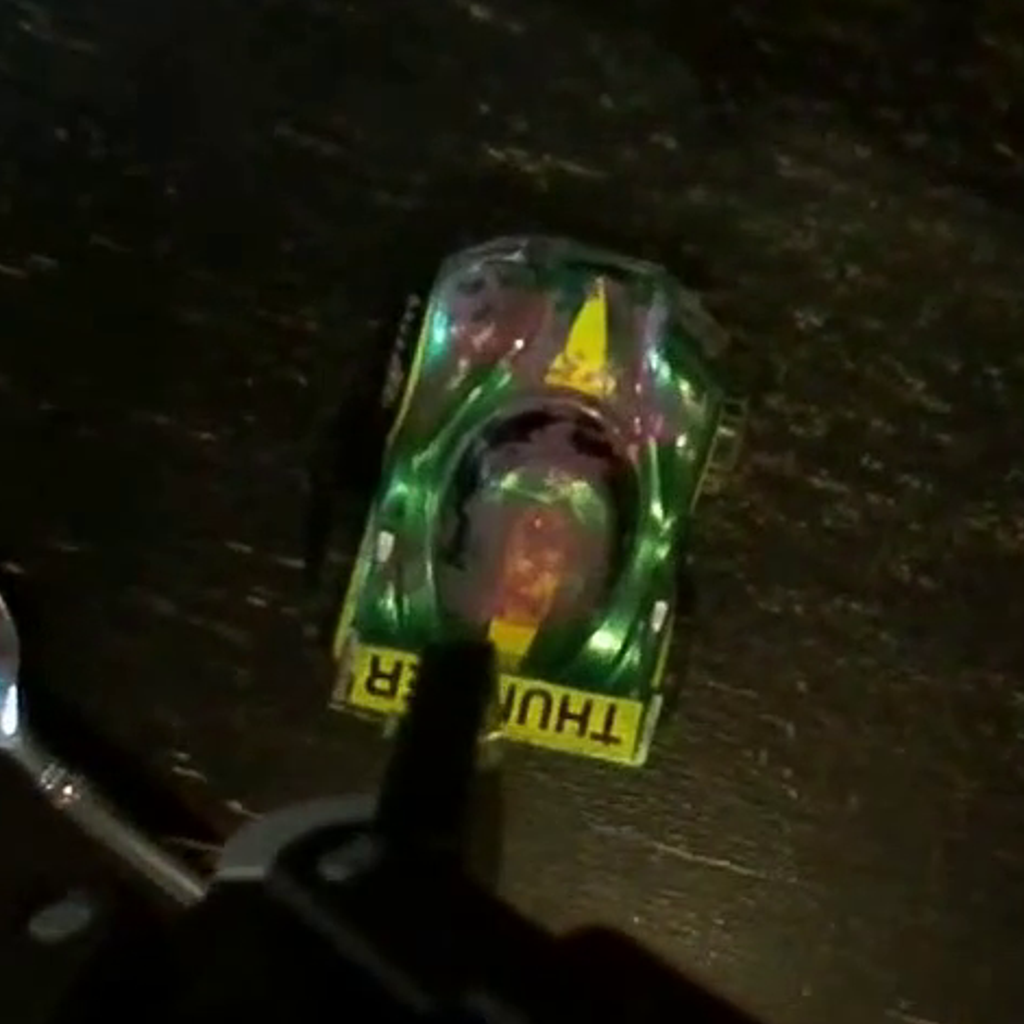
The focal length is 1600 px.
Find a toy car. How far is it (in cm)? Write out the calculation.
Pixel: (563, 421)
Edge pixels: (380, 460), (686, 520)
Size in pixels = √((686 - 380)² + (520 - 460)²) = 312 px
Actual size ≈ 5.2 cm
Depth = focal length · actual size / size in pixels = 1600 · 5.2 / 312 = 26.7 cm
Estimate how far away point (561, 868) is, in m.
0.308
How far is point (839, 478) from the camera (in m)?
0.296
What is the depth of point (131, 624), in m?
0.292
